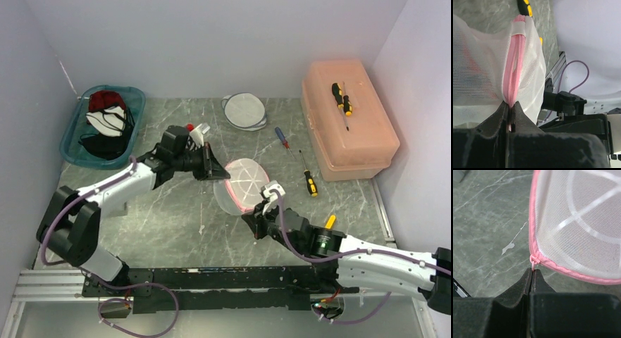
Is it the case that the point at (x=461, y=118) lies farther from the camera than the pink zipper at pixel (x=514, y=66)?
yes
Which is the closer of the two, the point at (x=453, y=13) or the point at (x=498, y=58)?
The point at (x=498, y=58) is closer to the camera.
Okay, the point at (x=553, y=85) versus the point at (x=609, y=124): which one's closer to the camera?
The point at (x=609, y=124) is nearer the lens.
what is distance between the point at (x=609, y=124) and the pink zipper at pixel (x=514, y=66)
Roughly is fine.
They're about 200 millimeters apart.
Depth reading at the point at (x=561, y=50)? Roughly is fine.
About 733 millimeters.
the depth at the point at (x=490, y=131)? Roughly is fine.
It's 72 millimeters away.
